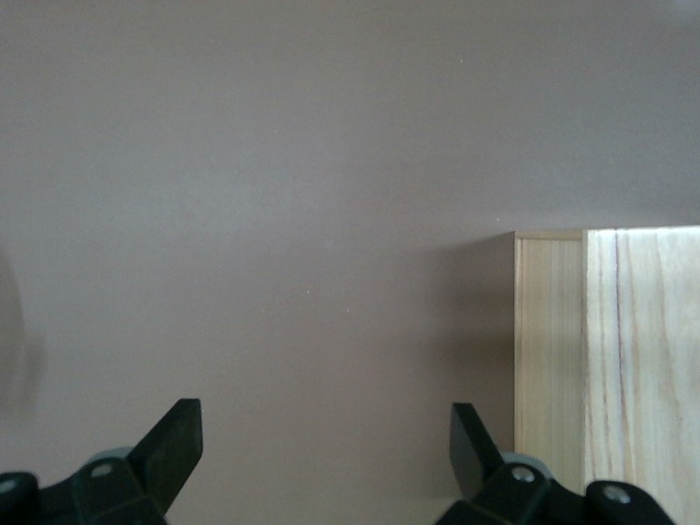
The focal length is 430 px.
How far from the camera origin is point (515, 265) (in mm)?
624

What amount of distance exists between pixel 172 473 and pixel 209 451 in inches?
23.70

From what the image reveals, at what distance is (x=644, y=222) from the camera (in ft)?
2.016

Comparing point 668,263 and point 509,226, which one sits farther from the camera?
point 509,226

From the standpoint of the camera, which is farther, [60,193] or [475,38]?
[60,193]

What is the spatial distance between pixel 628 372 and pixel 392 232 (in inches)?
13.40

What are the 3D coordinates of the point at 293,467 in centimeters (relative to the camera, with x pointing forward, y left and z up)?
(66.3, 9.4, -31.5)

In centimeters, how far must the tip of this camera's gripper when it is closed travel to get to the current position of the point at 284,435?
54.3

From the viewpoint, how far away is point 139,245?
646 millimetres

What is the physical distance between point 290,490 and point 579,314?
1.659 ft

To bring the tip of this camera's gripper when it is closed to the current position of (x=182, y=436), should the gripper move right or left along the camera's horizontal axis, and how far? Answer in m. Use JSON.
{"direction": "left", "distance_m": 0.047}

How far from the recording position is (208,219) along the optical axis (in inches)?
25.14

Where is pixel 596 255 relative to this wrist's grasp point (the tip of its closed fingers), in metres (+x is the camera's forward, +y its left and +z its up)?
(0.249, -0.249, 0.074)

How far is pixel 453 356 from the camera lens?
639mm

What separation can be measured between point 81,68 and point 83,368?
0.459 metres

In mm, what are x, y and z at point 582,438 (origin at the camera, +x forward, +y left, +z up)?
(434, -237, -177)

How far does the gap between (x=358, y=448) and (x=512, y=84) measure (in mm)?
591

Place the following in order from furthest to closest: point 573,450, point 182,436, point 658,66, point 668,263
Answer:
1. point 658,66
2. point 573,450
3. point 668,263
4. point 182,436

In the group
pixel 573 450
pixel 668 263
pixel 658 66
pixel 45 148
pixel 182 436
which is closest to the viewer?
pixel 182 436

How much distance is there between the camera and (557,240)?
1.584ft

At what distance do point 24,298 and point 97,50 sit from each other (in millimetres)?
396

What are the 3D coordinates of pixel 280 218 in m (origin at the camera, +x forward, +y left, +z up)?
(0.634, 0.109, 0.073)

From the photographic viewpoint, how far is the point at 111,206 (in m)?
0.643

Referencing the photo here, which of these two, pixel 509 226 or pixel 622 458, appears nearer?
pixel 622 458

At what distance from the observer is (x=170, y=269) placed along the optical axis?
25.46 inches

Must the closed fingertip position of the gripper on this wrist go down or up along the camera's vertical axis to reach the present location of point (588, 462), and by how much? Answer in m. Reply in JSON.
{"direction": "down", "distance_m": 0.137}

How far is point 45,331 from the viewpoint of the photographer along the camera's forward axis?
0.662 metres
